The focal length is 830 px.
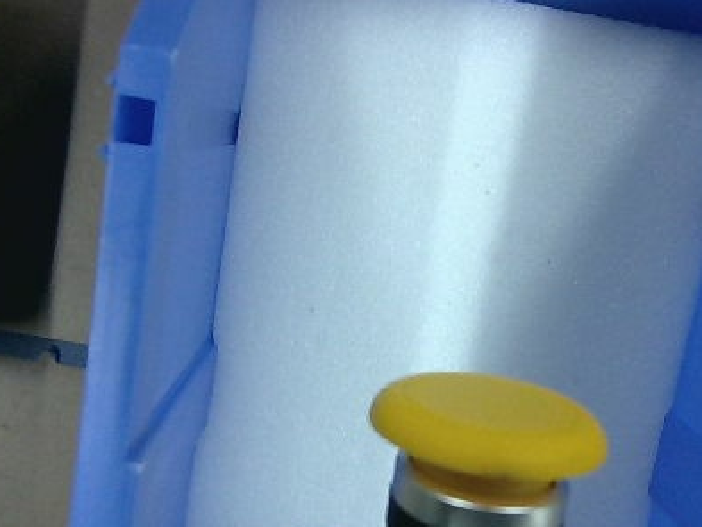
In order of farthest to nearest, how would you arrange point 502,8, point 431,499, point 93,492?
point 502,8, point 93,492, point 431,499

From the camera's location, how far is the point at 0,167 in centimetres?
32.6

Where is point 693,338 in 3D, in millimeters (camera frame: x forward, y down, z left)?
(299, 27, -125)

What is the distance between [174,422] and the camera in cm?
24.4

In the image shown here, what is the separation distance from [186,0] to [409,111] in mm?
114

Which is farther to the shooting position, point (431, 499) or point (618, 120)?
point (618, 120)

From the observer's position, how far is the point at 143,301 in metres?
0.20

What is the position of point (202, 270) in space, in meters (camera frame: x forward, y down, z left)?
(0.264, 0.002, 0.047)

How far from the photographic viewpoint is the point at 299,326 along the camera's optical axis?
30.3cm

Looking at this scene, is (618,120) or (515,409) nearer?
(515,409)

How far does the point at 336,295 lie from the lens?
0.30 m

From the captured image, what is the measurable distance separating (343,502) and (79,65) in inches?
7.62

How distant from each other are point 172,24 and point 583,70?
158 mm

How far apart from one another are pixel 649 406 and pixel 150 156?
21.2 cm

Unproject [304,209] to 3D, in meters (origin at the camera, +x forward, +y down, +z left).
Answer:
(0.297, -0.019, 0.016)

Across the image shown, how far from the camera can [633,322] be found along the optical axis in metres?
0.30

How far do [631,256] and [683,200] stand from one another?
0.088 ft

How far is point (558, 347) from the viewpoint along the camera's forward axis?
0.999 ft

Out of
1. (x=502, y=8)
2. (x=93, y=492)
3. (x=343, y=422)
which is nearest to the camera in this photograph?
(x=93, y=492)

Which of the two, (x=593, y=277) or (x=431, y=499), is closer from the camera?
(x=431, y=499)

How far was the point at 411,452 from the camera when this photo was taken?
0.478ft

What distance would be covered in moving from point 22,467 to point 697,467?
0.26m

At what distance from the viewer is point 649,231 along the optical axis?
298 millimetres
